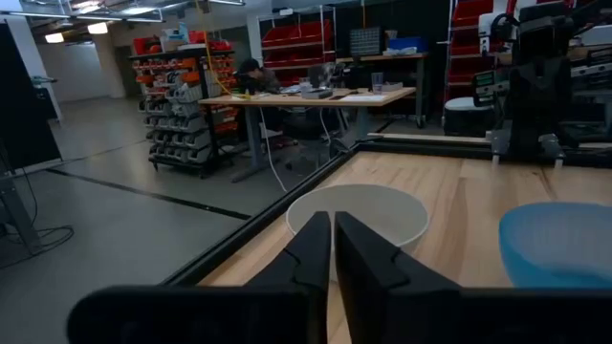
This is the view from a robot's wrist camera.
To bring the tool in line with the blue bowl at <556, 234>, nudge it right.
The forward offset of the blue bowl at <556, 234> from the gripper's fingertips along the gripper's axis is 20.9 cm.
